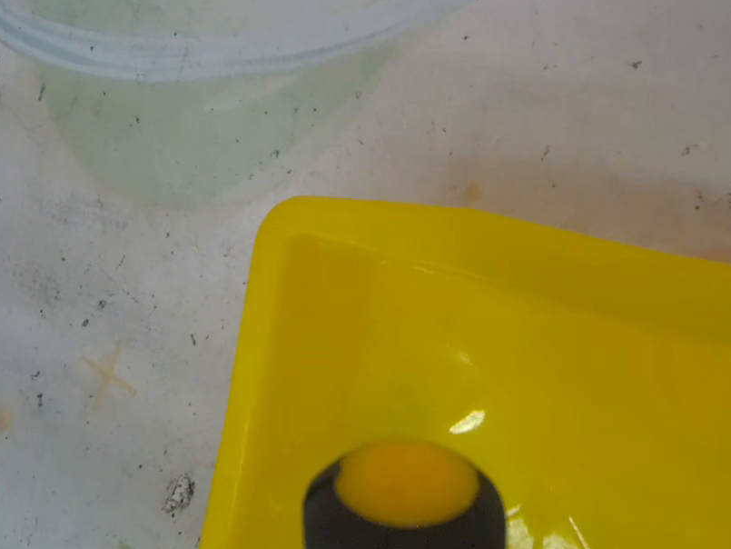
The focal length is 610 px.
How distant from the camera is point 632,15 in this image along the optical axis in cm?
19.8

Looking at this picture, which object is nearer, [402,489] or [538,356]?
[402,489]

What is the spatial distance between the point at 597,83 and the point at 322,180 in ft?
0.345

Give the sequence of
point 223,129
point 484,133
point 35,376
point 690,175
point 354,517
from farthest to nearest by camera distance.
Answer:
1. point 35,376
2. point 223,129
3. point 484,133
4. point 690,175
5. point 354,517

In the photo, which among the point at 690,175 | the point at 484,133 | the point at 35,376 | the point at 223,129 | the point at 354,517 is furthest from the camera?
the point at 35,376

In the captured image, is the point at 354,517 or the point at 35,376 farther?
the point at 35,376

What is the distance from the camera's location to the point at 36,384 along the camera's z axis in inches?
11.19

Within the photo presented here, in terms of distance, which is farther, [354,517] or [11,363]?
[11,363]

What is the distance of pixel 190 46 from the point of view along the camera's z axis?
0.853ft

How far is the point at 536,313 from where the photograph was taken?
204 mm

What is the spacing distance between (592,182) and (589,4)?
58mm

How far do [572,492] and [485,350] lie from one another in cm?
5.1

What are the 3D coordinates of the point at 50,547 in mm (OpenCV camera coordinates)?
(-135, 110, 280)

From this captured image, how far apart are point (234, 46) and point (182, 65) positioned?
2.5cm

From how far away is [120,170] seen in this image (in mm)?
271

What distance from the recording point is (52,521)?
28.0cm

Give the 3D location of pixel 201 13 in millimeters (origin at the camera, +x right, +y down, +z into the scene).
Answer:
(-69, -103, 258)

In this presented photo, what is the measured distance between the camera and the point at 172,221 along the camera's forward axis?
0.856ft

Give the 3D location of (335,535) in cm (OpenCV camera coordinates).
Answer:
(-0.3, 2.7, 7.0)

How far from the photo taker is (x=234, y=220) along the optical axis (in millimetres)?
250

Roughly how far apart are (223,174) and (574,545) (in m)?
0.183

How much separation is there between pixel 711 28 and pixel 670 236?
0.065 meters

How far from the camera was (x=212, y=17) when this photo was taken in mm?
256
